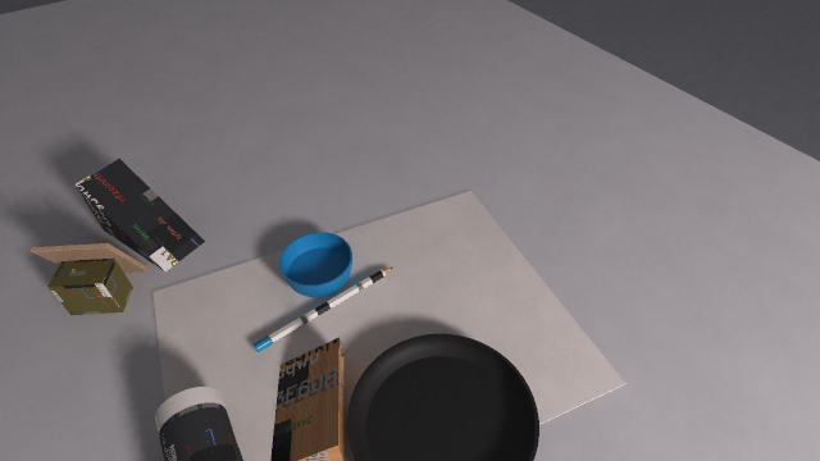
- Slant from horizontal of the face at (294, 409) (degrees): 32°
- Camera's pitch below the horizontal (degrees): 45°
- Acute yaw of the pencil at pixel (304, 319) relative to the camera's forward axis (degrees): 54°
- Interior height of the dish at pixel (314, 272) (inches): 0.7 inches
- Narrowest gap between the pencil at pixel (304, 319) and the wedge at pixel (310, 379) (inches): 0.9 inches
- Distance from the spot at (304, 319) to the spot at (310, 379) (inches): 2.7 inches
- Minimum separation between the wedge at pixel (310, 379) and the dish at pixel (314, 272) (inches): 2.6 inches
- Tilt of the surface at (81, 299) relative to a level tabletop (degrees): 90°
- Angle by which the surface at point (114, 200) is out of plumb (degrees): 58°
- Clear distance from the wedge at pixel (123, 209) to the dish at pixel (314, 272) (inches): 4.1 inches
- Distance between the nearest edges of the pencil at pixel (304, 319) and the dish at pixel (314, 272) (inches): 0.3 inches
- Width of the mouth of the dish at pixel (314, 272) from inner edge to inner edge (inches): 2.7 inches
